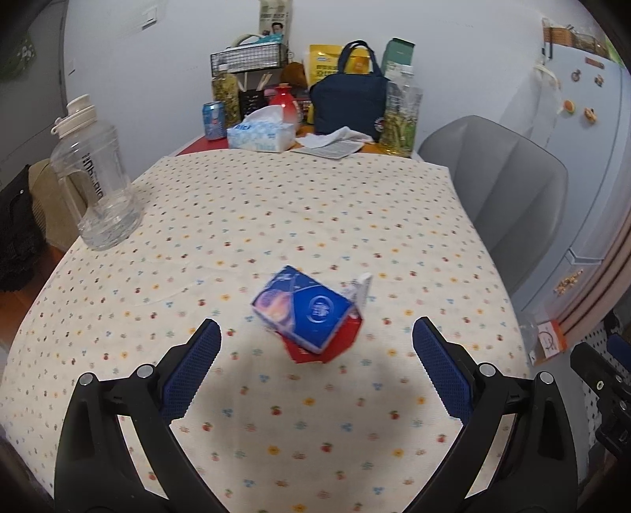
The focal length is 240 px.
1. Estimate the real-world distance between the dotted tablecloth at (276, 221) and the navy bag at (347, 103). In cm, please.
42.5 centimeters
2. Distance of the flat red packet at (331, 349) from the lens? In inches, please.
7.2 inches
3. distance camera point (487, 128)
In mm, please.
507 millimeters
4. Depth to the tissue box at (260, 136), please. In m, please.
0.469 meters
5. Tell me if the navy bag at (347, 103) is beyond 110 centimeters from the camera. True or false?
false
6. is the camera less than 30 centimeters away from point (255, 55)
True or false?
false
